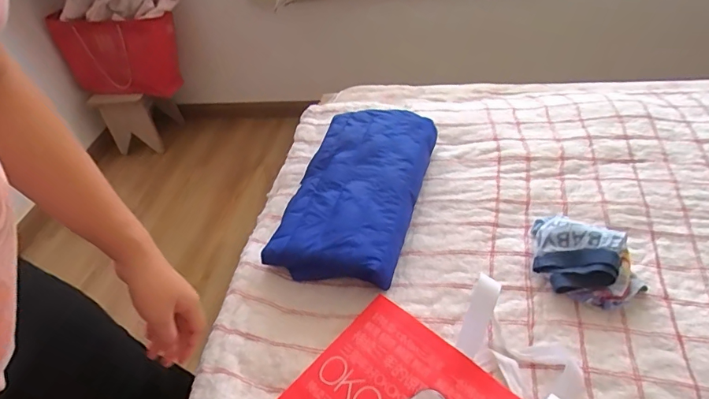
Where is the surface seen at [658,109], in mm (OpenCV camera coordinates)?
(665, -197, 1013)

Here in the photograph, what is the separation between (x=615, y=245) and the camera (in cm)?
67.7

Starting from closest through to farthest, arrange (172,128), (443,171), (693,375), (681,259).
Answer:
(693,375) < (681,259) < (443,171) < (172,128)

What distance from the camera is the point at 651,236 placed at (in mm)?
767

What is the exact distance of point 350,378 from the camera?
622mm

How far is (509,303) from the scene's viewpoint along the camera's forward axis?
26.99 inches

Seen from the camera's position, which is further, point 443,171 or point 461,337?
point 443,171

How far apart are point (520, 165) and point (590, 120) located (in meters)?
0.220

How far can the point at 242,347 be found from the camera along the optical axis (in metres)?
0.686

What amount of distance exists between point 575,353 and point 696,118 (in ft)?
2.173

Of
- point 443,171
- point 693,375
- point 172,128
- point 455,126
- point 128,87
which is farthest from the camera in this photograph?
point 172,128

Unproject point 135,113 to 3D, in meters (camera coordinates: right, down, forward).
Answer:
(-0.879, -0.347, 1.866)

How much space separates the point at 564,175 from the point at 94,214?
78.8 cm

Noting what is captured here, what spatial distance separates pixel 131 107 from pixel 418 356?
167.7 cm

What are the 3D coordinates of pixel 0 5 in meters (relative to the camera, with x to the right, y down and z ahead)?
(-0.224, -0.122, 0.293)

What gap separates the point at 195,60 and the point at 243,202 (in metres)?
0.650

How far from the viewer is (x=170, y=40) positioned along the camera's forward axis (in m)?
1.722

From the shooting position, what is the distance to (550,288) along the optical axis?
2.276ft

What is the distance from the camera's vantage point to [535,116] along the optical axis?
104.1cm

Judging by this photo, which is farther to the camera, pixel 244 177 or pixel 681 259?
pixel 244 177

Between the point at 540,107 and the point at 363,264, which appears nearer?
the point at 363,264

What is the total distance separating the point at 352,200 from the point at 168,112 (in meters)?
1.575

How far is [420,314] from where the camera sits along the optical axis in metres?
0.694
